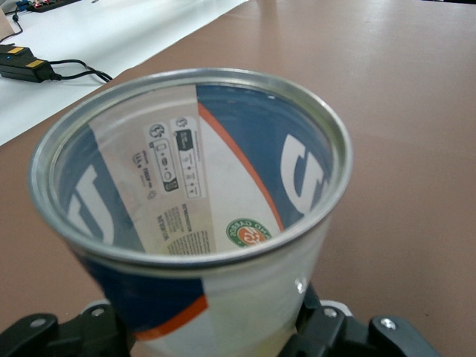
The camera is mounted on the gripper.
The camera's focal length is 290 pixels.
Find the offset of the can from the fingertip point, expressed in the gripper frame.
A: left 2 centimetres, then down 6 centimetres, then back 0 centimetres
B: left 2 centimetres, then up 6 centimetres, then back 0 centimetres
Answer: B: left 2 centimetres, then up 6 centimetres, then back 0 centimetres
